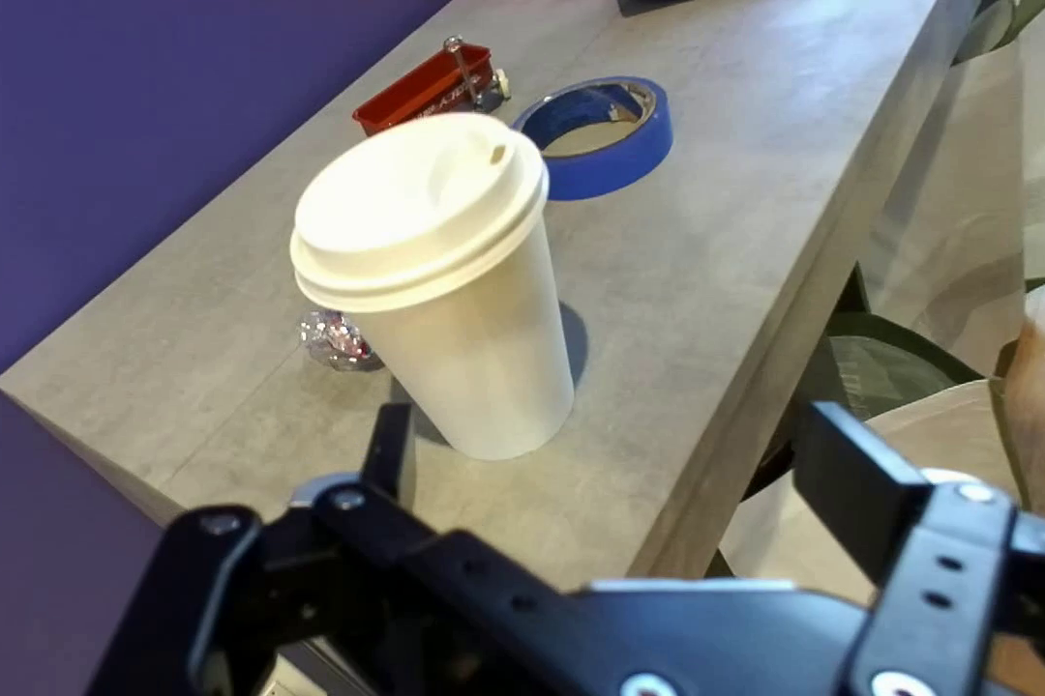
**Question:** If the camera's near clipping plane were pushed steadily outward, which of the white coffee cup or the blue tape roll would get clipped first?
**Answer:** the white coffee cup

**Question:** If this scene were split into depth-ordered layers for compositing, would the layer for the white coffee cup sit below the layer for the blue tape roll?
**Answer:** no

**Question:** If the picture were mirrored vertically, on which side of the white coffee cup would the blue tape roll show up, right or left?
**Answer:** right

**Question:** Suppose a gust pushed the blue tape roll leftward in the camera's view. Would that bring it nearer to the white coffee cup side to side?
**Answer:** yes

